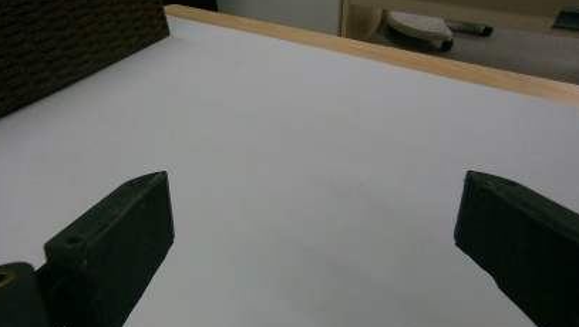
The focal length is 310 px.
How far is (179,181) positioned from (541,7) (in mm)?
1399

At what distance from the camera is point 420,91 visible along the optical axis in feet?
1.203

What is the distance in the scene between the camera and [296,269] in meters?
0.216

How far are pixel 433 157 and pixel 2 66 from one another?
47.4cm

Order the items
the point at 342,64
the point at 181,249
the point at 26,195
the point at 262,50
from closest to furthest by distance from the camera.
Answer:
the point at 181,249, the point at 26,195, the point at 342,64, the point at 262,50

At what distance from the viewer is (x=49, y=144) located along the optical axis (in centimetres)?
32.4

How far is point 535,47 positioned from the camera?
5.535 feet

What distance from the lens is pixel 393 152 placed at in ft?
0.968

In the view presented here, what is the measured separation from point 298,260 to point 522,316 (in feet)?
0.463

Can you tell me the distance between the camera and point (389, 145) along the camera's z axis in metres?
0.303

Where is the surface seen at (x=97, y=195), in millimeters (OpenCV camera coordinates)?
(-170, 28, 270)

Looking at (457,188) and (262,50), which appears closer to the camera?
(457,188)

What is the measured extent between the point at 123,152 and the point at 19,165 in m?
0.102

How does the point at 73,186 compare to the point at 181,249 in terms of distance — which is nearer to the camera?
the point at 181,249

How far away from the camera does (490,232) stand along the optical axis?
81 mm

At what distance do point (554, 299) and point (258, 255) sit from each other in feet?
0.592

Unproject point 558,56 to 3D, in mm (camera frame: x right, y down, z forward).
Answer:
(1394, -558, 1613)

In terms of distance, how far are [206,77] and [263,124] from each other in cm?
13.5

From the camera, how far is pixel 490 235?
8.2cm

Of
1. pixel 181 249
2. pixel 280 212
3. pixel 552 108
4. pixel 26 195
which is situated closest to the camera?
pixel 181 249

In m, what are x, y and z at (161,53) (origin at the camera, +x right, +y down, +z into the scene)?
(-0.196, -0.169, 0.468)

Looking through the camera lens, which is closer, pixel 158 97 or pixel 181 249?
pixel 181 249

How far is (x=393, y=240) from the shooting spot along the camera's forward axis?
0.749 feet
